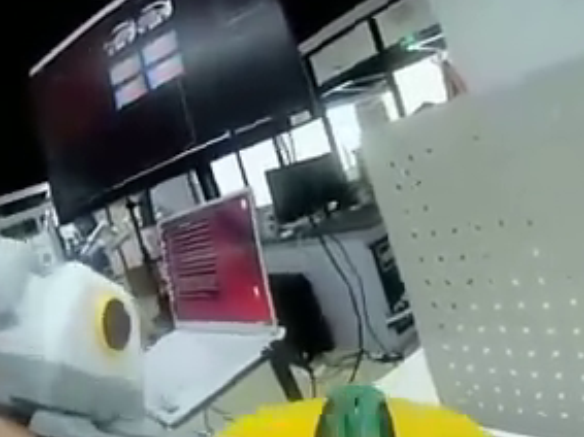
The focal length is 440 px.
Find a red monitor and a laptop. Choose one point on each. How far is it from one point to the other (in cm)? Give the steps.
Red monitor: pixel (209, 244), depth ≈ 79.3 cm
Laptop: pixel (223, 308), depth ≈ 77.1 cm
Offset in the image plane ≈ 12.1 cm
Depth offset = 79.3 - 77.1 = 2.2 cm
Total distance = √(offset in the image plane² + depth offset²) = √(12.1² + 2.2²) = 12.3 cm
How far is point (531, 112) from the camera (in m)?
0.312
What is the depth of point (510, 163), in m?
0.337
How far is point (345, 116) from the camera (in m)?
4.795
